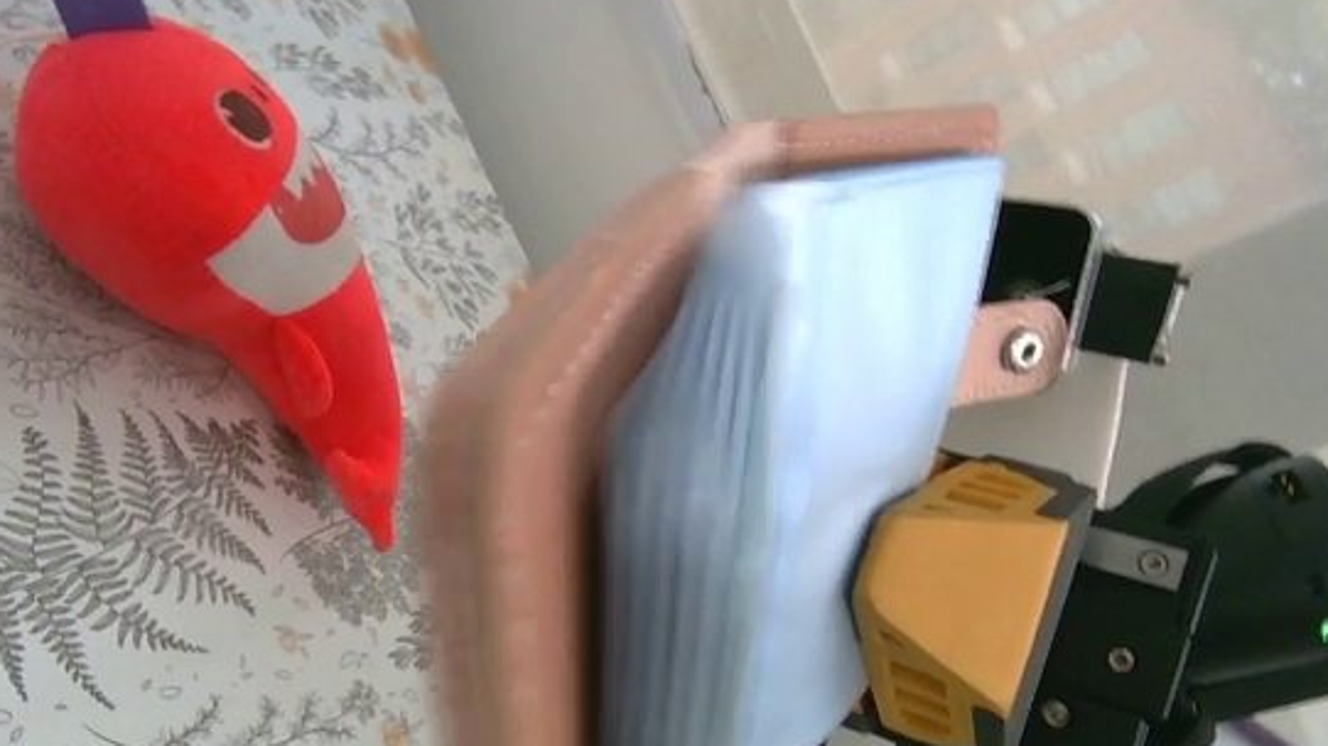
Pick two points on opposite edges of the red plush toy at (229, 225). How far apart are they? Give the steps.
True size: about 8.7 cm
Endpoints: (145, 317), (303, 146)
Apparent size = sqrt((303 - 145)^2 + (317 - 146)^2) = 233 px
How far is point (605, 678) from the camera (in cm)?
6.4
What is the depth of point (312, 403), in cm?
39.0
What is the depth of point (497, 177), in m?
0.842
